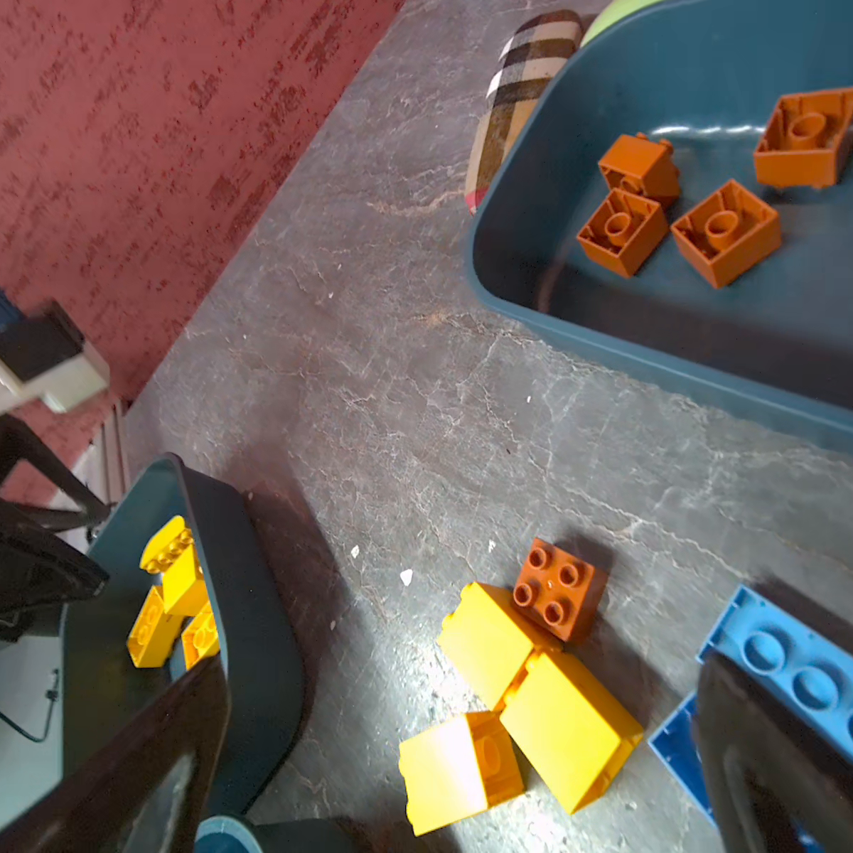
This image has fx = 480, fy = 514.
please estimate depth for the small brown lego @ (558, 591)
Give it in centimetres. Roughly is fine.
Answer: Roughly 21 centimeters
What is the separation between the fingertips and the yellow brick @ (458, 765)? Give it in centimetres. Roughly is fine.
Answer: Roughly 13 centimeters
Could you tell me how far to the left or right the small brown lego @ (558, 591) is from the fingers? Give it in centimetres. Roughly is fine.
Answer: 5 centimeters right
